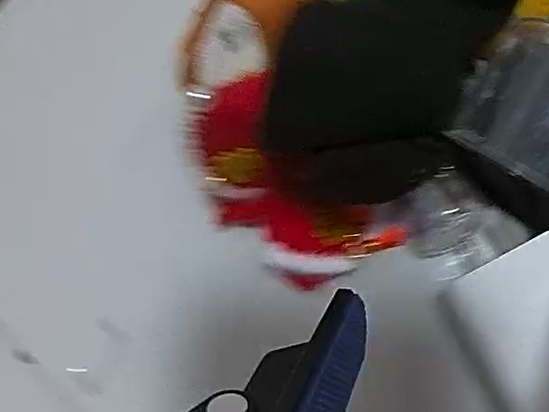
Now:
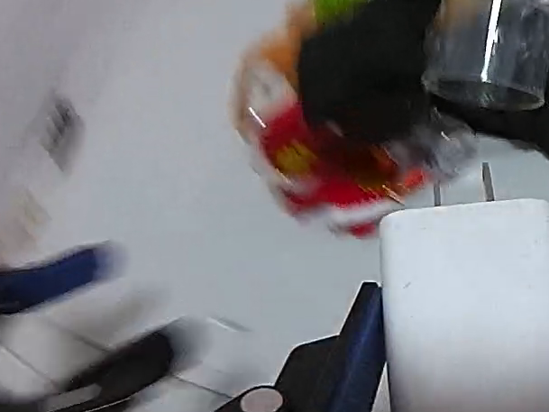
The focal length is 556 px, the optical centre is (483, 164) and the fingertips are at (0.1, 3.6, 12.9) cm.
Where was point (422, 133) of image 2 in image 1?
[422, 194]
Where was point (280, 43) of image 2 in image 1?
out of view
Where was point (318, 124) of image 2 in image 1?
[283, 129]
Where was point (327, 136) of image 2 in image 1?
[290, 149]
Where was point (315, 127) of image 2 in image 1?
[277, 130]
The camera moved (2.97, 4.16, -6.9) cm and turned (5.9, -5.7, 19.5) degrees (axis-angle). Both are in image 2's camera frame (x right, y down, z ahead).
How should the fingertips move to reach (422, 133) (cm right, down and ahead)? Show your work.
Same point in image 1: (422, 194)
Lens distortion: small
Corrected for the turn = (422, 194) rotated by (-5.9, 5.7, -19.5) degrees = (499, 260)
Shift in y = 260 - 133 = 127 px
Pixels from centre = 260 - 164 = 96 px
Depth = (focal length · move down - pixels from centre · move ahead) / shift = (556 · 4.16 - 96 · (-6.9)) / 127 = (2312.96 - (-662.4)) / 127 = 2975.36 / 127 = 23.4 cm
Right of the camera = (x - centre x) · depth / focal length = (422 - 483) · 23.4 / 556 = -2.6 cm
Down from the camera = (y - centre y) · depth / focal length = (133 - 164) · 23.4 / 556 = -1.3 cm
Offset = (right, down, depth) - fingertips = (-2.6, -1.3, 23.4) - (0.1, 3.6, 12.9) = (-2.7, -4.9, 10.5) cm
Would the fingertips close on that exact spot? no
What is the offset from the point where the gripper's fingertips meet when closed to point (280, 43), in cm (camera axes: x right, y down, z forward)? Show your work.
Same point in image 1: out of view, so can't triangulate
Depth ≈ 26.9 cm
Right of the camera ≈ -10.5 cm
Down from the camera ≈ -6.2 cm
Offset = (right, down, depth) - fingertips = (-10.5, -6.2, 26.9) - (0.1, 3.6, 12.9) = (-10.6, -9.8, 14.0) cm
Would the fingertips close on that exact spot? no
